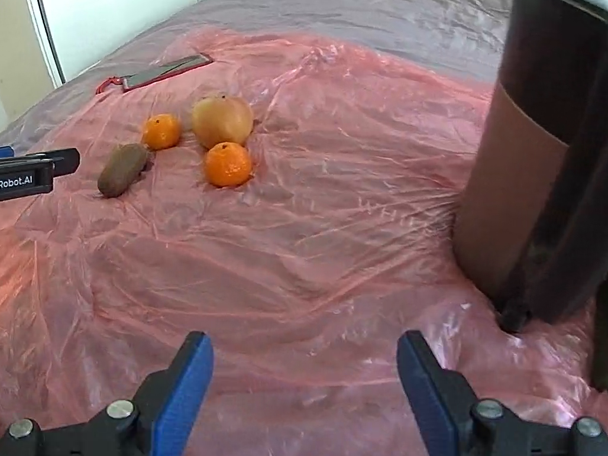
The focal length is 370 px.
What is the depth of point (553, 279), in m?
0.14
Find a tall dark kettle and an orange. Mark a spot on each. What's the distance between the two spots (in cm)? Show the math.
Tall dark kettle: at (569, 73), depth ~ 12.3 cm
Orange: at (228, 166), depth ~ 32.5 cm
Gap in the image plane ~ 19.4 cm
Depth gap = 32.5 - 12.3 = 20.2 cm
Total distance = sqrt(gap in the image plane**2 + depth gap**2) = sqrt(19.4**2 + 20.2**2) = 28.0 cm
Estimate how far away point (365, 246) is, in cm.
27.9
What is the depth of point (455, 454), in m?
0.06
